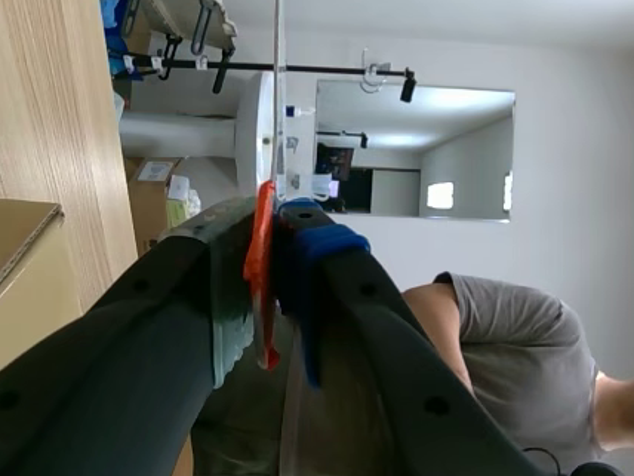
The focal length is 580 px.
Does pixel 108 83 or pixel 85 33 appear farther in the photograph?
pixel 108 83

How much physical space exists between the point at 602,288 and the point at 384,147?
103.8cm

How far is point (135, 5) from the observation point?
1.79 meters

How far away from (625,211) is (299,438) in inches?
72.01

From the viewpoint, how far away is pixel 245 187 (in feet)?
7.03

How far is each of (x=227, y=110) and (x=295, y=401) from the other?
1.52m

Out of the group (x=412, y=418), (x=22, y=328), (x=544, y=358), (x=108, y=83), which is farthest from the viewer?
(x=544, y=358)

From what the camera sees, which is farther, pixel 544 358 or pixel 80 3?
pixel 544 358

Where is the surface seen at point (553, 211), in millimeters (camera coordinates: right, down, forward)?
(931, -106, 2265)

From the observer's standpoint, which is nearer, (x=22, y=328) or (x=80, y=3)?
(x=22, y=328)

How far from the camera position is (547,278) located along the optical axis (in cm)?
228.4

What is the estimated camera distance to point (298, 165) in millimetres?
2337

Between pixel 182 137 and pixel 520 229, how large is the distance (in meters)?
1.35

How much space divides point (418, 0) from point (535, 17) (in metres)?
0.42

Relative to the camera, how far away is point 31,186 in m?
0.37

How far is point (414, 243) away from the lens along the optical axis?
7.598 ft

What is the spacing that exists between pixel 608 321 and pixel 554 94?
0.92 m

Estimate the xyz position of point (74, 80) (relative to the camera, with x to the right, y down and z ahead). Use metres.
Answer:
(-0.177, -0.115, 0.417)

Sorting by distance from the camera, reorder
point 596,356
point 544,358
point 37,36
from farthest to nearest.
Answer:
point 596,356, point 544,358, point 37,36

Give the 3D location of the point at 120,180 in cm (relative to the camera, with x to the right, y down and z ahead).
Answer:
(-18.1, -5.4, 53.5)

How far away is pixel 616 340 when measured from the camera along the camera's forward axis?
227.7 cm

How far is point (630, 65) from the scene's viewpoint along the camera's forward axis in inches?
86.91

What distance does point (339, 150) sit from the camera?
2.43 m
